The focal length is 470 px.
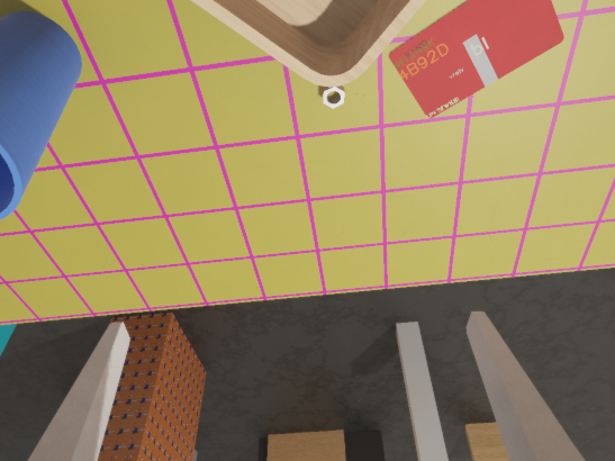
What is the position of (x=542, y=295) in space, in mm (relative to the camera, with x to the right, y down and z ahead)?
(915, 252, 1829)

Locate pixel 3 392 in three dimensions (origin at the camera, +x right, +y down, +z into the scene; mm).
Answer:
(-1520, 813, 2324)

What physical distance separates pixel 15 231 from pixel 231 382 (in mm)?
2057

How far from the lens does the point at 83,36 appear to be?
26.3 cm

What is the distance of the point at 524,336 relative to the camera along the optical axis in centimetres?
203.1

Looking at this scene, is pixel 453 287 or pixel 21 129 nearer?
pixel 21 129

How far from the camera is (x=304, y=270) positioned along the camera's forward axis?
406mm

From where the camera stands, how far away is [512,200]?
35.4 cm

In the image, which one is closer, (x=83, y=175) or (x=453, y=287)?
(x=83, y=175)

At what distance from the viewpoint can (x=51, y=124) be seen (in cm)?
22.9

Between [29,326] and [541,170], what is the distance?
2118 millimetres

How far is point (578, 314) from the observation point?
192.1cm

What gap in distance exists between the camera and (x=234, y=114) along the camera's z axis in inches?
11.78

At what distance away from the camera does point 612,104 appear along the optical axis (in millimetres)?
299

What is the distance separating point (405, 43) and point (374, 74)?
25mm

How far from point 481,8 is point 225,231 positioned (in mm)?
232
